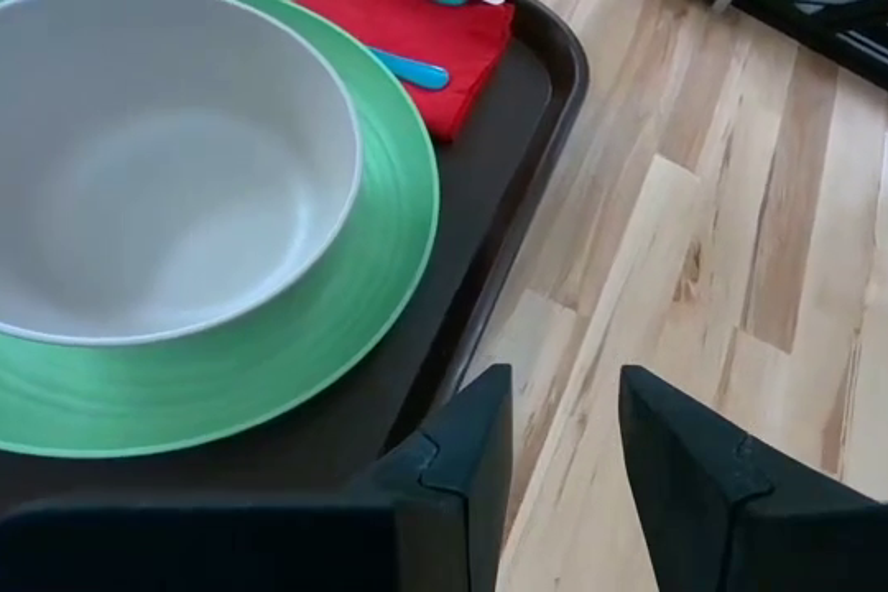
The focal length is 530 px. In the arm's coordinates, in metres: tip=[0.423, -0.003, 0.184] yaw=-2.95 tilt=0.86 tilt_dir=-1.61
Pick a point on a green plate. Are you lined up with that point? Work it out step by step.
Green plate: at (120, 402)
Spot straight below the gripper: (453, 501)
Gap right in the image ≈ -0.148 m
Gap up in the image ≈ 0.032 m
Image right, in the arm's axes = (cos(yaw), sin(yaw)) = (cos(-2.95), sin(-2.95)) = (-0.982, -0.190)
Image up, in the arm's axes = (-sin(yaw), cos(yaw)) = (0.190, -0.982)
Move = gap right × image right + gap up × image up = -0.148 × (-0.982, -0.190) + 0.032 × (0.190, -0.982) = (0.151, -0.003) m
New position = tip + move = (0.423, -0.003) + (0.151, -0.003) = (0.574, -0.006) m
Distance to move = √(0.151² + (-0.003)²) = 0.151 m
Lined up (within 0.02 m)? 0.151 ≥ 0.02, so no
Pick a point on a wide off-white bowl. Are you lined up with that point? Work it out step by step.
Wide off-white bowl: at (180, 134)
Spot straight below the gripper: (453, 501)
Gap right in the image ≈ -0.156 m
Gap up in the image ≈ 0.165 m
Image right, in the arm's axes = (cos(yaw), sin(yaw)) = (cos(-2.95), sin(-2.95)) = (-0.982, -0.190)
Image up, in the arm's axes = (-sin(yaw), cos(yaw)) = (0.190, -0.982)
Move = gap right × image right + gap up × image up = -0.156 × (-0.982, -0.190) + 0.165 × (0.190, -0.982) = (0.185, -0.132) m
New position = tip + move = (0.423, -0.003) + (0.185, -0.132) = (0.608, -0.135) m
Distance to move = √(0.185² + (-0.132)²) = 0.227 m
Lined up (within 0.02 m)? 0.227 ≥ 0.02, so no
